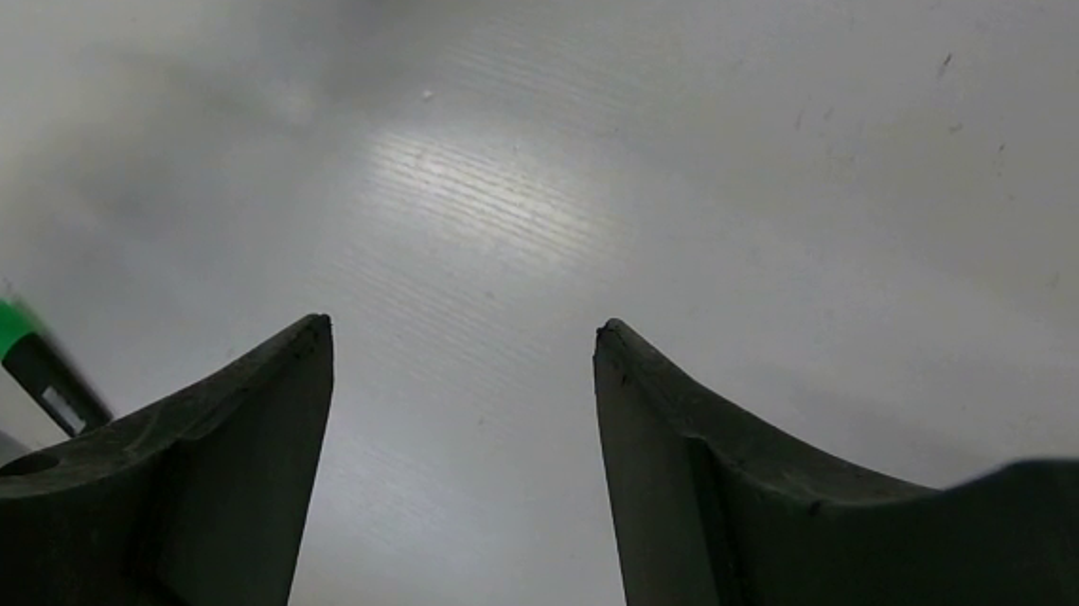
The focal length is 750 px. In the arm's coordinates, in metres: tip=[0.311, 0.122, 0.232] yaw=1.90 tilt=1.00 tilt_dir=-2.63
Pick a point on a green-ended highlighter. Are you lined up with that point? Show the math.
Green-ended highlighter: pixel (4, 324)
Spot straight below the gripper: (603, 324)
Error right in the picture ≈ -0.351 m
Error up in the picture ≈ -0.001 m
Picture right, in the arm's axes = (cos(yaw), sin(yaw)) = (cos(1.90), sin(1.90)) = (-0.323, 0.946)
Picture up, in the arm's axes = (-sin(yaw), cos(yaw)) = (-0.946, -0.323)
Move = error right × picture right + error up × picture up = -0.351 × (-0.323, 0.946) + (-0.001) × (-0.946, -0.323) = (0.114, -0.332) m
New position = tip + move = (0.311, 0.122) + (0.114, -0.332) = (0.425, -0.210) m
Distance to move = √(0.114² + (-0.332)²) = 0.351 m
Lined up (within 0.02 m)? 0.351 ≥ 0.02, so no
